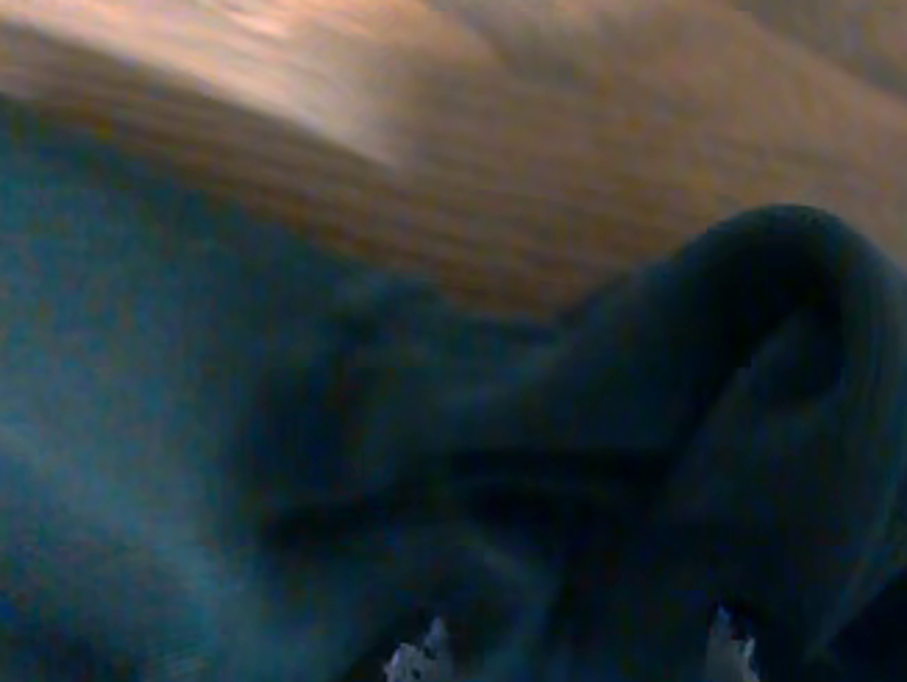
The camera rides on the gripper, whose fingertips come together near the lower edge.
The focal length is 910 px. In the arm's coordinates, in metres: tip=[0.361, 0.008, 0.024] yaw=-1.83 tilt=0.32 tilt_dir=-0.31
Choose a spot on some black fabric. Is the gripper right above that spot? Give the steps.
Black fabric: pixel (797, 391)
Going straight down, the gripper lands at: (568, 562)
Error right in the image ≈ 0.029 m
Error up in the image ≈ 0.024 m
Image right, in the arm's axes = (cos(yaw), sin(yaw)) = (cos(-1.83), sin(-1.83)) = (-0.256, -0.967)
Image up, in the arm's axes = (-sin(yaw), cos(yaw)) = (0.967, -0.256)
Move = error right × image right + error up × image up = 0.029 × (-0.256, -0.967) + 0.024 × (0.967, -0.256) = (0.016, -0.034) m
Target = tip + move = (0.361, 0.008) + (0.016, -0.034) = (0.377, -0.026) m
Distance to move = √(0.016² + (-0.034)²) = 0.038 m
Lined up (within 0.02 m)? 0.038 ≥ 0.02, so no
